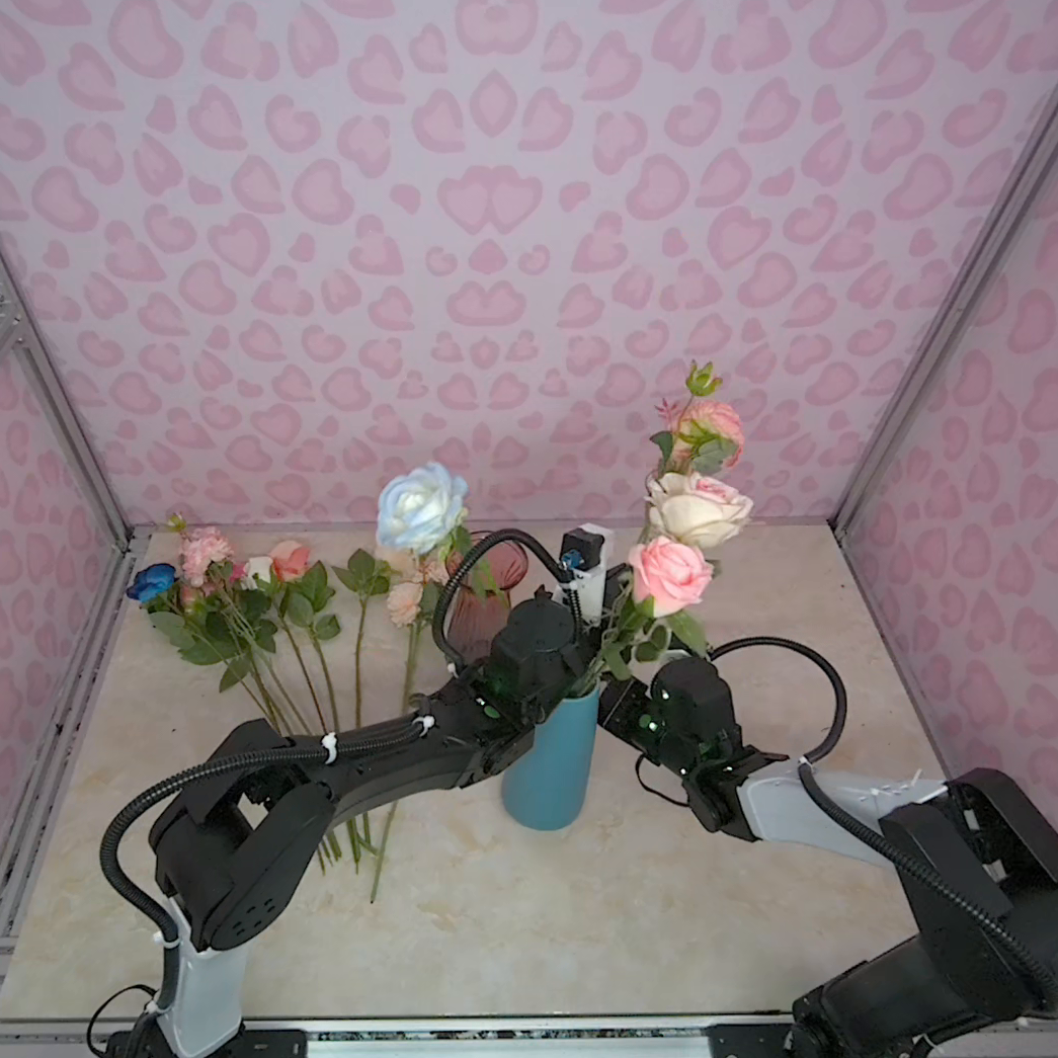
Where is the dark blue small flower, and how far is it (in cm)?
(155, 581), 107.3 cm
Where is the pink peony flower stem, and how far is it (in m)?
(202, 548), 1.048 m
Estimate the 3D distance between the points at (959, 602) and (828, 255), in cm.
48.6
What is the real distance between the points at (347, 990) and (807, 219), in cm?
102.5
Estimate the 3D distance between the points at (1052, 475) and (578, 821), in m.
0.667
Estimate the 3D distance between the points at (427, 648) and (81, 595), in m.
0.548
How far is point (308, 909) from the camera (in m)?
0.855
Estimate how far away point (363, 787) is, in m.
0.537
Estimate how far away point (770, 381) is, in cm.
106.9
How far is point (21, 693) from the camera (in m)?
1.015
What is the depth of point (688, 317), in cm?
99.7
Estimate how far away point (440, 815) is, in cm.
92.3
